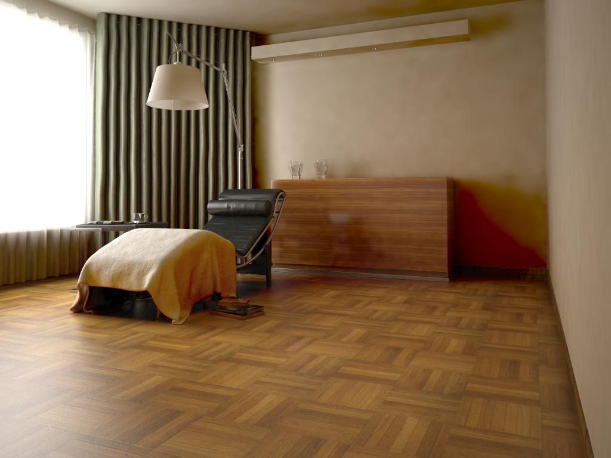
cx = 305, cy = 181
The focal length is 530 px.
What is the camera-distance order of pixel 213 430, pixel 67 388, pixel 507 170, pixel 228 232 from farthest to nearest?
pixel 507 170 > pixel 228 232 > pixel 67 388 > pixel 213 430

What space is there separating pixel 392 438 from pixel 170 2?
13.7 feet

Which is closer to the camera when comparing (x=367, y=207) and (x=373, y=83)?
(x=367, y=207)

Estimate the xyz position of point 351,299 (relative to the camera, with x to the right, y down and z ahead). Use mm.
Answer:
(326, 839, 3761)

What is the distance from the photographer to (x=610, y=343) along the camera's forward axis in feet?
3.27

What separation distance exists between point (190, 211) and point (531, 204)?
10.6ft

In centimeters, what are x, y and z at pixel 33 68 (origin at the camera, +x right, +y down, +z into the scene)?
(-229, -95, 444)

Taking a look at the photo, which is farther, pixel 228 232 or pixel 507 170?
pixel 507 170

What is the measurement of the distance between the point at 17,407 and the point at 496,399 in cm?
170

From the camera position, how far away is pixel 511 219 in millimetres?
4695

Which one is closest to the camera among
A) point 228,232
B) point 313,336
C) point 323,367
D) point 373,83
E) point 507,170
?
point 323,367

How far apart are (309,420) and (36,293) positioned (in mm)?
3048

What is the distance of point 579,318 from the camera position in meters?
1.66

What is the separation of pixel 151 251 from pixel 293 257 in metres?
2.01

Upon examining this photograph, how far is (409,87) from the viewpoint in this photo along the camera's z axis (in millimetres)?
5087

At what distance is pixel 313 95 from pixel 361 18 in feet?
2.96

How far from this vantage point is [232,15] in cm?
506

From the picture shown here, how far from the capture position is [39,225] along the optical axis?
14.6 ft

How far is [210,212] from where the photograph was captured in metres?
4.54

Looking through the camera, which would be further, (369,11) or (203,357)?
(369,11)

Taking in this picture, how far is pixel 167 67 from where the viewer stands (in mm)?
3758

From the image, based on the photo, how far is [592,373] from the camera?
1.30m

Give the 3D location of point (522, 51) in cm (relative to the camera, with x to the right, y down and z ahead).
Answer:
(194, -116, 469)
